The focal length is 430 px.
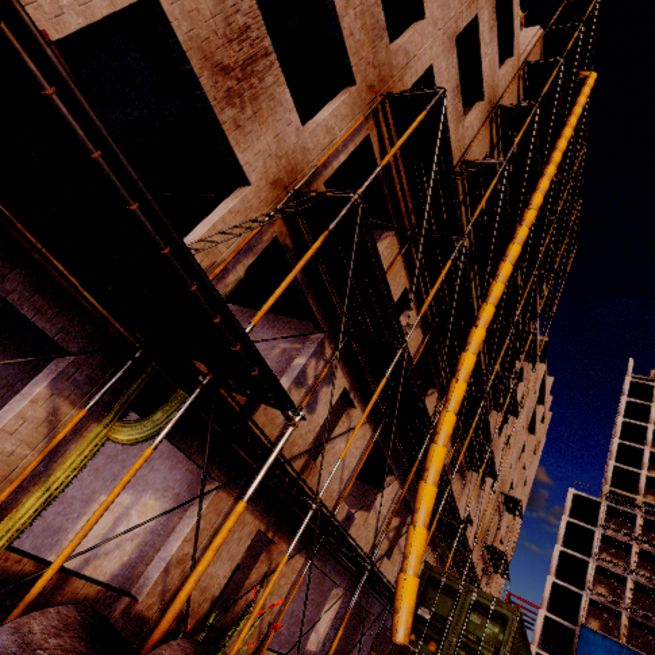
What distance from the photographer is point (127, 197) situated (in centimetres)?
268

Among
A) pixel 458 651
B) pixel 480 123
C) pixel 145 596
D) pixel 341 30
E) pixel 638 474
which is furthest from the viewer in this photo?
pixel 638 474

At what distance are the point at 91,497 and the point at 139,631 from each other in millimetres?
3381

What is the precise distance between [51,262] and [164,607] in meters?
6.43

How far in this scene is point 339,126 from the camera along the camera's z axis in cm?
936

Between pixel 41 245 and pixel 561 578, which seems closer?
pixel 41 245

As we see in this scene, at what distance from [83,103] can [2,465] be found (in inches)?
194

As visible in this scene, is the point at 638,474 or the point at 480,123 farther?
the point at 638,474

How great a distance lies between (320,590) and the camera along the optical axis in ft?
59.8

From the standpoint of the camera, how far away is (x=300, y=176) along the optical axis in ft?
28.4

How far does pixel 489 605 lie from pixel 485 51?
17.4 metres

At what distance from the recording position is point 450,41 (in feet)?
42.1

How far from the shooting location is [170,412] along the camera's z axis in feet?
21.9

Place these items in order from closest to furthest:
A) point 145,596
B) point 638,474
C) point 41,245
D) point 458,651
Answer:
point 41,245 → point 145,596 → point 458,651 → point 638,474

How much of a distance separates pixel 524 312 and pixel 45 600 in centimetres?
2364

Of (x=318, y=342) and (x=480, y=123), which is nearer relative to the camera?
(x=318, y=342)

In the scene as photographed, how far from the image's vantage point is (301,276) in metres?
9.30

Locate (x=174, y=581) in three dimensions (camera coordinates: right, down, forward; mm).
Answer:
(-2764, 4616, 8037)

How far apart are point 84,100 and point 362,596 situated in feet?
55.8

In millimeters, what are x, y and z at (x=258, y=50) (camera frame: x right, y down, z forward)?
(-1151, -4676, 7241)

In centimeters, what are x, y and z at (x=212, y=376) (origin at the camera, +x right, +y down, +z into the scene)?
(-143, 61, 549)

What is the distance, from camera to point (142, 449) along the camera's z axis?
34.0 ft

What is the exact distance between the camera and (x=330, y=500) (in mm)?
12162
